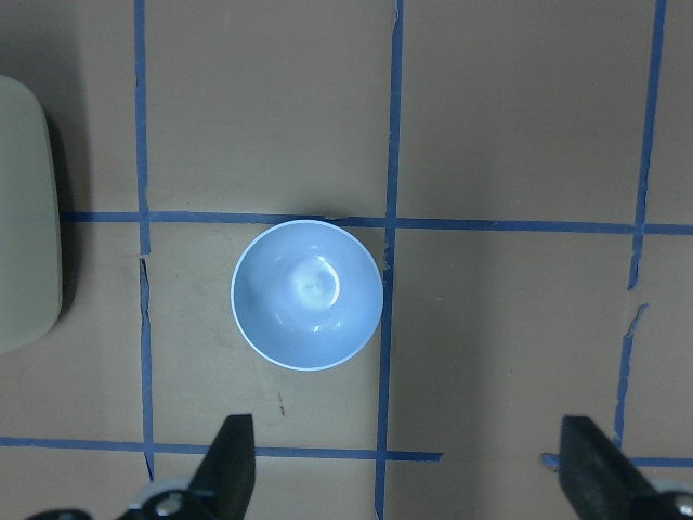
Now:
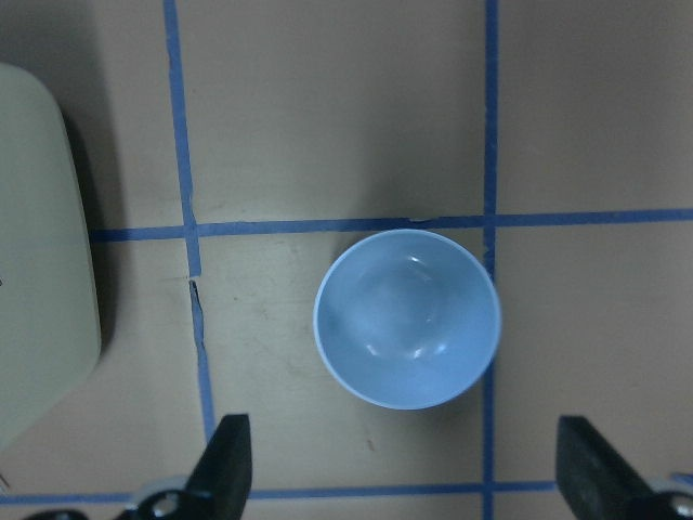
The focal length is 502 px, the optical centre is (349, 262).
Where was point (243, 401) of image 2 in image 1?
[176, 364]
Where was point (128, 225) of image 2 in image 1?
[93, 210]
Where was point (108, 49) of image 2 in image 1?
[89, 68]
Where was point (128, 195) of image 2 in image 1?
[95, 184]
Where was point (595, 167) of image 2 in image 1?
[473, 185]
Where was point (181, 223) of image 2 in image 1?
[136, 210]
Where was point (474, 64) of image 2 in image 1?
[377, 98]
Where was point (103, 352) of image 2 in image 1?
[62, 314]
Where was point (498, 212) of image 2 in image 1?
[398, 216]
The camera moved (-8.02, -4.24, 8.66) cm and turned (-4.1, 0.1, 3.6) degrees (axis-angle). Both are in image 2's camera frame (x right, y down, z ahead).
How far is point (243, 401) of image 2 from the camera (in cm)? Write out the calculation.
In image 1: (176, 364)
Lens distortion: small
Corrected for the turn = (176, 364) rotated by (4.1, -0.1, -3.6) degrees = (183, 338)
Parallax in y = 338 - 401 = -63 px
Pixels from centre = 338 - 262 = 76 px
Depth = (focal length * move down - pixels from centre * move ahead) / parallax = (502 * (-4.24) - 76 * 8.66) / (-63) = (-2128.48 - 658.16) / (-63) = -2786.64 / (-63) = 44.2 cm
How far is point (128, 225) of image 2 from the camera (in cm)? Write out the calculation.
In image 1: (93, 210)
Lens distortion: small
Corrected for the turn = (93, 210) rotated by (4.1, -0.1, -3.6) degrees = (86, 190)
Parallax in x = 86 - 128 = -42 px
Pixels from centre = 86 - 349 = -263 px
Depth = (focal length * move right - pixels from centre * move ahead) / parallax = (502 * (-8.02) - (-263) * 8.66) / (-42) = (-4026.04 - (-2277.58)) / (-42) = -1748.46 / (-42) = 41.6 cm
